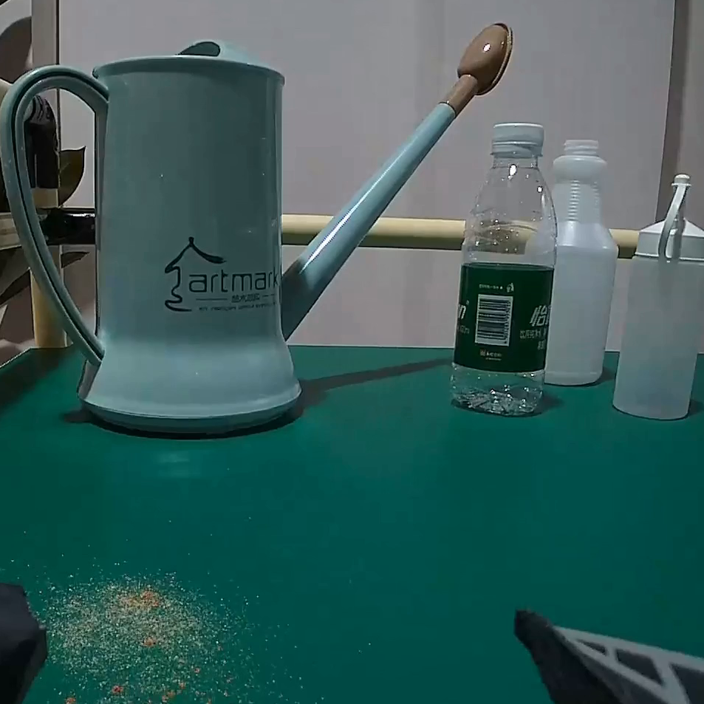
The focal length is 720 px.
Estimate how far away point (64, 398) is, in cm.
48.8
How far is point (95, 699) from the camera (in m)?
0.19
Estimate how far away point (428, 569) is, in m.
0.27
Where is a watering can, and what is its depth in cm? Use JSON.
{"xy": [196, 306], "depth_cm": 40.0}
